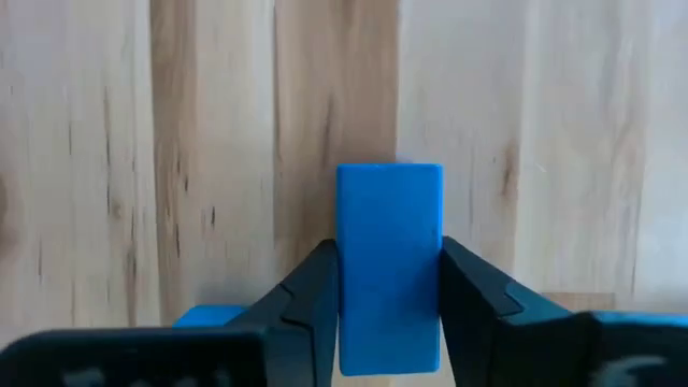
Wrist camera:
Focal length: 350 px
the depth at the blue block @ (390, 262) in cm? Format: JSON
=> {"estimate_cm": 9.9}
What's the distance between point (88, 327) and the blue block @ (390, 262) in cm? Format: JSON
=> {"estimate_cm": 12.8}
Does point (419, 302) fall at a range of less than 22 cm from the camera? Format: JSON
=> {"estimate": true}
Tell me the distance from the viewpoint to point (287, 246). (in cm) Format: JSON
=> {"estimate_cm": 13.0}
